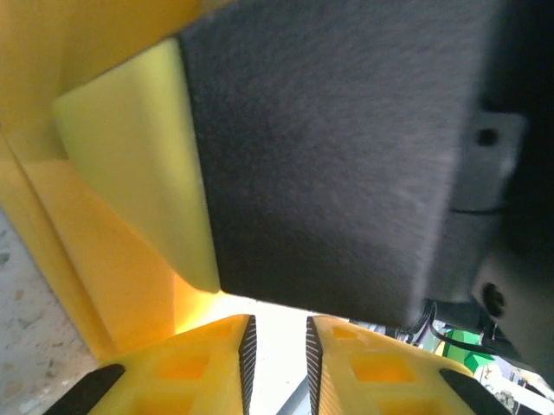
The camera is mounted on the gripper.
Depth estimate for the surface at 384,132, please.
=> about 1.5 in
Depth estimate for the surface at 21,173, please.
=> about 2.5 in
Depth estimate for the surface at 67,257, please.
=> about 2.9 in
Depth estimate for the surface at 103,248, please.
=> about 3.1 in
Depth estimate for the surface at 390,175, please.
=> about 1.6 in
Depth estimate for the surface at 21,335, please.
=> about 2.7 in
